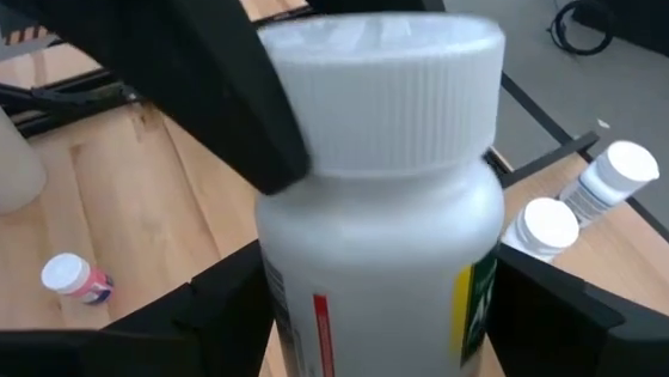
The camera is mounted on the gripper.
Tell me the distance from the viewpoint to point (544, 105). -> Roughly 178.4 cm
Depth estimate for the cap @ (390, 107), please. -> Roughly 5.8 cm
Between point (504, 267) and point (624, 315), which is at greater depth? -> Point (504, 267)
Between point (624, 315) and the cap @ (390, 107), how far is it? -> Roughly 5.0 cm
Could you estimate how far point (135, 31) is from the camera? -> Roughly 5.1 cm
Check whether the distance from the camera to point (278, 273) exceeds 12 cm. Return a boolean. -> False
